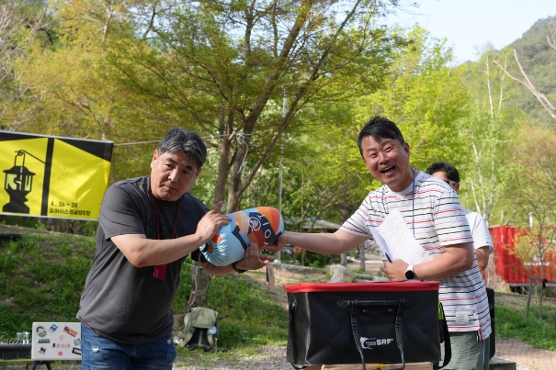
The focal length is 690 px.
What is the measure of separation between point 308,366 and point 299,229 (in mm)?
27948

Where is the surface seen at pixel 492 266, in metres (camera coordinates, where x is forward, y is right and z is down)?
(27.27, 8.54, 3.26)

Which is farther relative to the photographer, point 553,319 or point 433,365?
point 553,319

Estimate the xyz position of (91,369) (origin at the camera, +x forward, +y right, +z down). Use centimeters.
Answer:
(285, -77, 76)

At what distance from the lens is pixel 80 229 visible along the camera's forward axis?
72.0 ft

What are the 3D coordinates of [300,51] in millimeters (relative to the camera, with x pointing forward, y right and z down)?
(10783, 346, -2079)

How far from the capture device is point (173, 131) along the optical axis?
2930mm

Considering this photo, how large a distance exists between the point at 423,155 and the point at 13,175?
56.3 ft

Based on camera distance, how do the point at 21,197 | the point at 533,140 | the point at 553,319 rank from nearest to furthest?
the point at 21,197 < the point at 553,319 < the point at 533,140

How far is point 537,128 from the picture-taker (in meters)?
34.8

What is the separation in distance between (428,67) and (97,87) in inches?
576

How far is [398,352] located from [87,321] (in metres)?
1.28

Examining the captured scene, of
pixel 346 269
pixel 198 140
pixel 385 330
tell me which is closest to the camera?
pixel 385 330

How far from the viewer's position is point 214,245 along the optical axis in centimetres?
296

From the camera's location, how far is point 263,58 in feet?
34.7

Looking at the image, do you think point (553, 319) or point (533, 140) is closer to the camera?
point (553, 319)

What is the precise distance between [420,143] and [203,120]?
14624mm

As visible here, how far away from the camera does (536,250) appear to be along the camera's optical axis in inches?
932

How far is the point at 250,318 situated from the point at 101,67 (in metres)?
5.14

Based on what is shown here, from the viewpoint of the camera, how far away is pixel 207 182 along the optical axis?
27.7 meters

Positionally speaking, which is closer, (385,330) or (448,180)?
(385,330)

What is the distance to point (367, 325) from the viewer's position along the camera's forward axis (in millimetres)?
2471

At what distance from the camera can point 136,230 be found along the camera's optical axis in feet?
9.12
